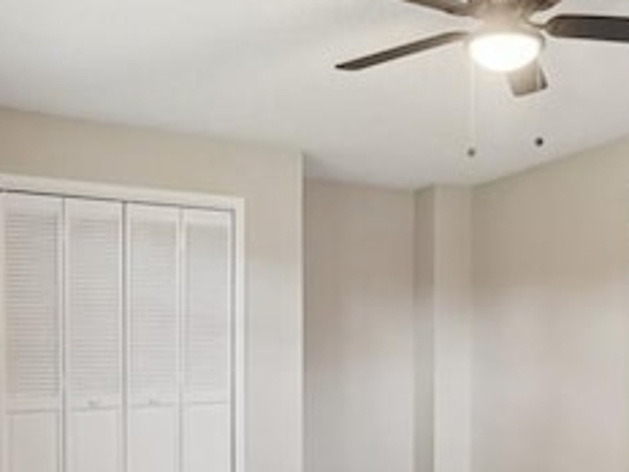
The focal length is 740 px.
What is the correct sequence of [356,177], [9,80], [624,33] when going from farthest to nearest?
[356,177] > [9,80] > [624,33]

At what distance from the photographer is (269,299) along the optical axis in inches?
184

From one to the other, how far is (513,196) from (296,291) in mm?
1745

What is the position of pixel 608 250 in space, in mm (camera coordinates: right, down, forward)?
(1793, 87, 4292)

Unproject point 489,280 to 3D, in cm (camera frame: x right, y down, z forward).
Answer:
(134, 34, 548)

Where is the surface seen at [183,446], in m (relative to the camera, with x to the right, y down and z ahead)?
(-0.72, 1.23, 4.39)

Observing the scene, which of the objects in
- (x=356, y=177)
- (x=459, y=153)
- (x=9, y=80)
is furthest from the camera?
(x=356, y=177)

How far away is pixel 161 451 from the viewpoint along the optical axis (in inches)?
171

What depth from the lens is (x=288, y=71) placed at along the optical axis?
11.3 feet

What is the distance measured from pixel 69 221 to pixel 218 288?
33.8 inches

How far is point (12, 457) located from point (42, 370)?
46 cm

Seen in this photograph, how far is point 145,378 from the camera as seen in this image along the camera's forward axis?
14.3 feet

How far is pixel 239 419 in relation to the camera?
4.50 metres

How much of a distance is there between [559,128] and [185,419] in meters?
2.70

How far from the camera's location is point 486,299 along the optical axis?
5498 mm

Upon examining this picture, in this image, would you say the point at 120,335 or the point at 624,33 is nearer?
the point at 624,33

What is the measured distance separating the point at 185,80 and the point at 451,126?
55.2 inches

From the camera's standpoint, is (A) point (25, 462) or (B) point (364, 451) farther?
(B) point (364, 451)

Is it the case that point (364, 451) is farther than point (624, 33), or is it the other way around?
point (364, 451)

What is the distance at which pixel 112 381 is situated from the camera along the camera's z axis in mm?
4288

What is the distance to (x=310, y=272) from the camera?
5.69 m

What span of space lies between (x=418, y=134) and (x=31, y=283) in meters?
2.22

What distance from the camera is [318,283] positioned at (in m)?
5.70
